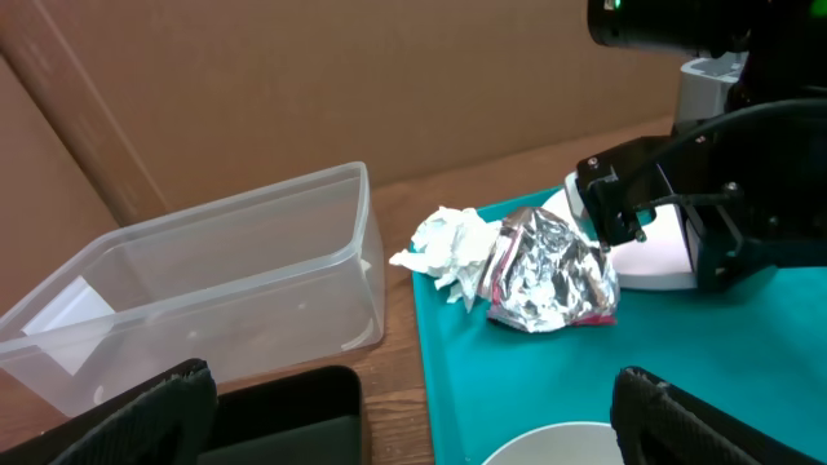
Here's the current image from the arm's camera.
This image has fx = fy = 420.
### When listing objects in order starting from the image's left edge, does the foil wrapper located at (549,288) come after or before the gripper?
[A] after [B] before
[A]

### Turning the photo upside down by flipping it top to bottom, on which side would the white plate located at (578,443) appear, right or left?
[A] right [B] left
[A]

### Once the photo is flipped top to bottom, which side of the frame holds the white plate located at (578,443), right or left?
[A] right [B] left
[A]

